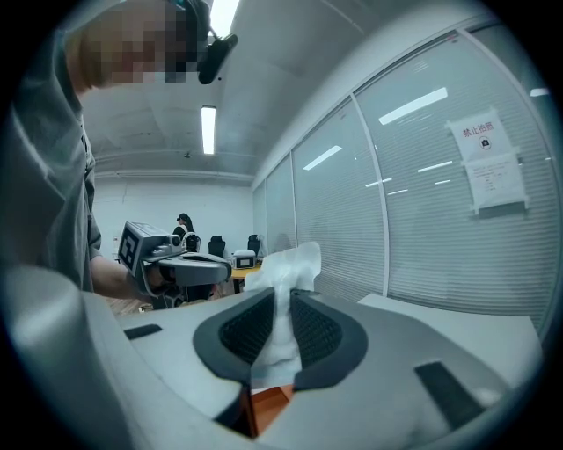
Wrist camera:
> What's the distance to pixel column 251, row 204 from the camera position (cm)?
~368 centimeters.
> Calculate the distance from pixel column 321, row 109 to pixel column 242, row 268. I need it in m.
~2.12 meters.
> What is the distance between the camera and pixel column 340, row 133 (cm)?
~100 centimeters.
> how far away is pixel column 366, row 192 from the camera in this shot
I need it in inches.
~34 inches.
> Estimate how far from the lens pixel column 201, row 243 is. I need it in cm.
~314 centimeters.
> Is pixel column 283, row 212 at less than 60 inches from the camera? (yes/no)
No.
